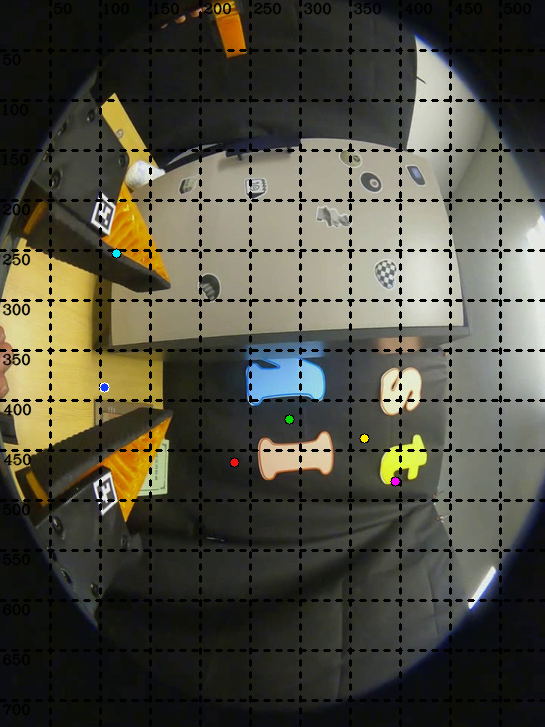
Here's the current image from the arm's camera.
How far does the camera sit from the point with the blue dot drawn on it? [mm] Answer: 494mm.
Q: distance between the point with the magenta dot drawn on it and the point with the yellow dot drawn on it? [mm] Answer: 310mm.
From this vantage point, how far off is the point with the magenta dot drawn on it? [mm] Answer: 845mm.
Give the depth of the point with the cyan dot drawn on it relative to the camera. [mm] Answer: 76mm.
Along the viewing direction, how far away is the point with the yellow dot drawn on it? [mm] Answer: 847mm.
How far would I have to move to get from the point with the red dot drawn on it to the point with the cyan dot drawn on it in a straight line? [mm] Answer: 881mm.
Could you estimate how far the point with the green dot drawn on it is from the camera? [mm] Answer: 847mm.
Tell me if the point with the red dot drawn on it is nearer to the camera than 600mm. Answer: No.
